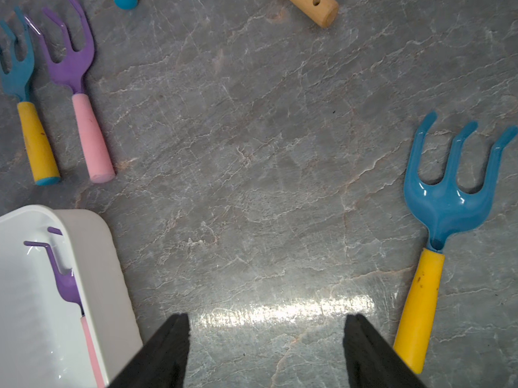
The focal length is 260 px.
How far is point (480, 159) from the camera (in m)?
0.231
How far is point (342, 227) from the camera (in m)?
0.257
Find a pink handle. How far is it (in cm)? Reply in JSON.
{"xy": [99, 166], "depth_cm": 29.7}
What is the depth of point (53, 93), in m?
0.337
